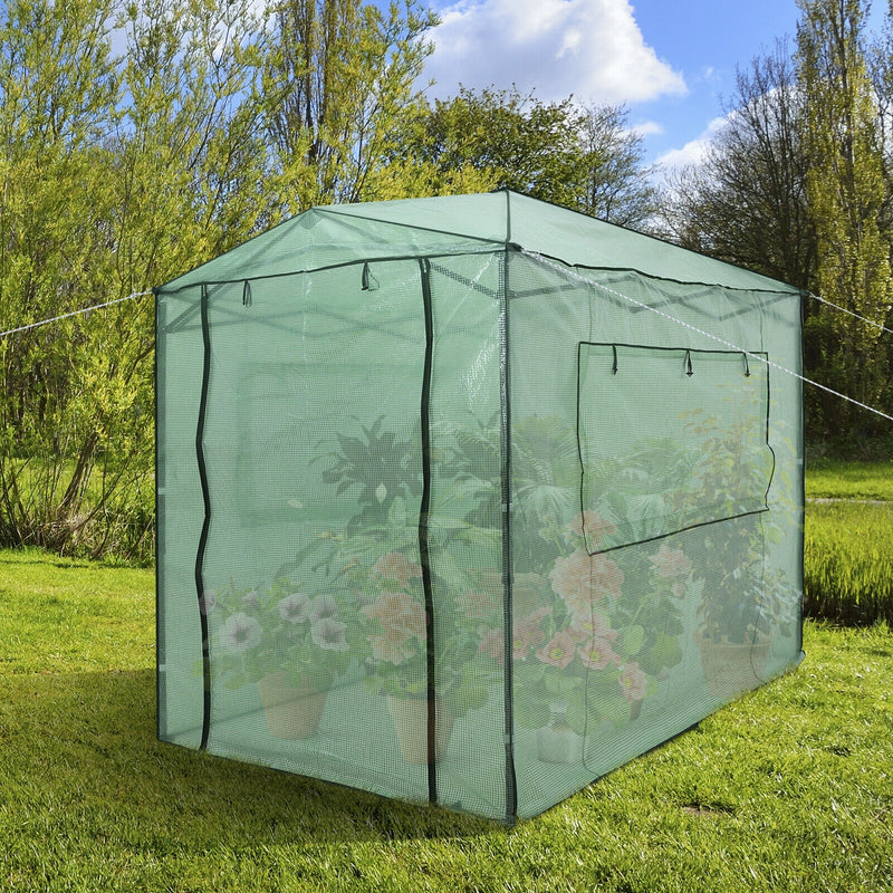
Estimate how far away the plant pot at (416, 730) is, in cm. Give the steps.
Edges: (420, 697), (420, 764)
Actual size ≈ 20.0 cm
Size in the image = 764 - 697 = 67 px
Focal length ≈ 950 px
Distance from the camera = focal length × actual size / size in the image = 950 × 20.0 / 67 = 283.6 cm
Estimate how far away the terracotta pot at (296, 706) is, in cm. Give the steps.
Edges: (259, 694), (326, 694)
Actual size ≈ 21.9 cm
Size in the image = 326 - 259 = 67 px
Distance from the camera = focal length × actual size / size in the image = 950 × 21.9 / 67 = 310.5 cm
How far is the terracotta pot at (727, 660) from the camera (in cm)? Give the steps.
Edges: (695, 643), (770, 643)
Actual size ≈ 31.0 cm
Size in the image = 770 - 695 = 75 px
Distance from the camera = focal length × actual size / size in the image = 950 × 31.0 / 75 = 392.7 cm
